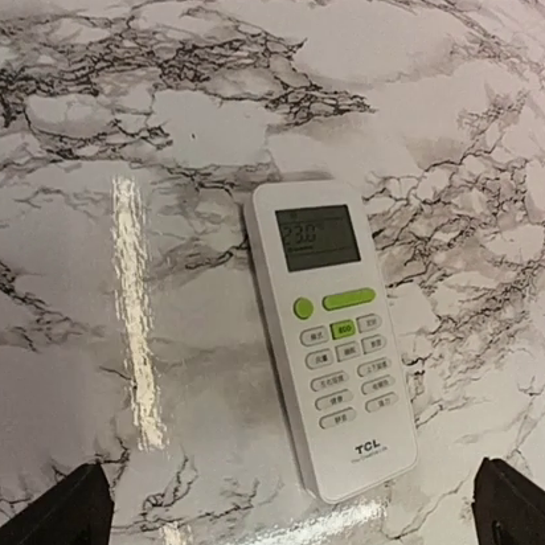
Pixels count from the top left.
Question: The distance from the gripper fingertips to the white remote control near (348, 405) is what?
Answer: The gap is 87 mm.

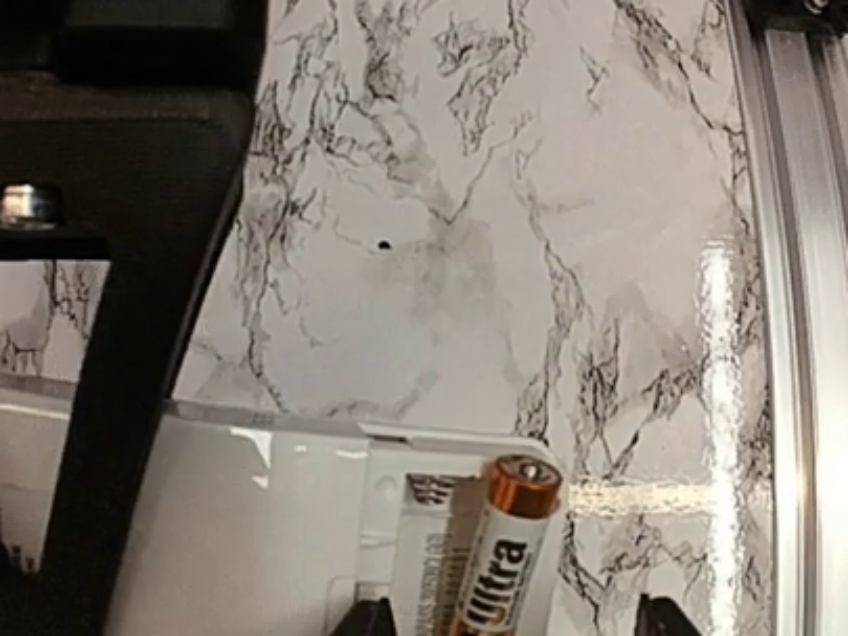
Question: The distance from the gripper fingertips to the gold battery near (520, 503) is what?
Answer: The gap is 20 mm.

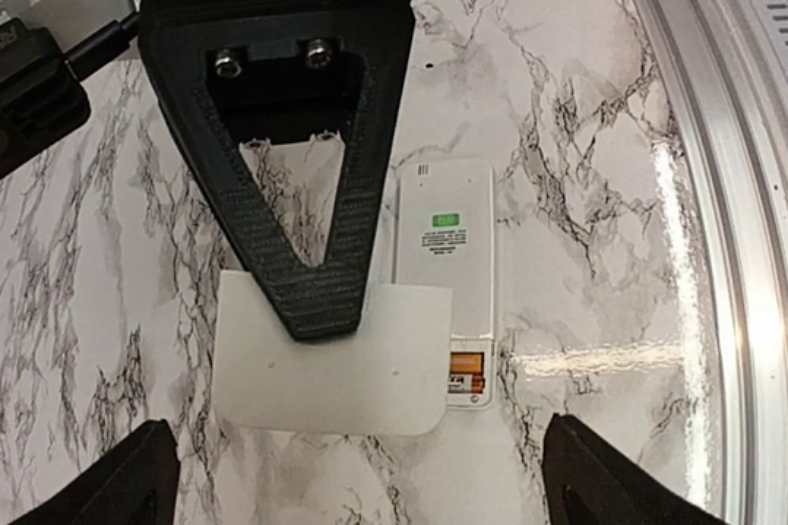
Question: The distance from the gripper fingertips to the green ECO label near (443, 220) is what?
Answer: The gap is 184 mm.

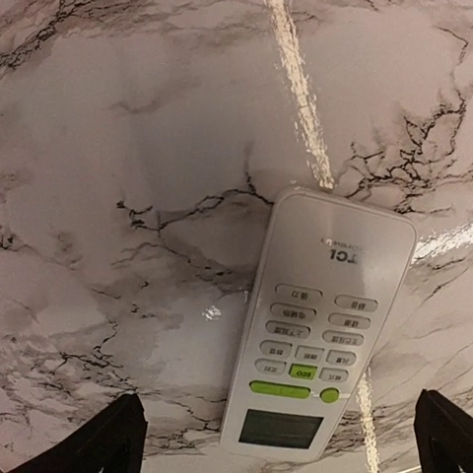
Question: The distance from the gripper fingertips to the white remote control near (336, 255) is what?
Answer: The gap is 58 mm.

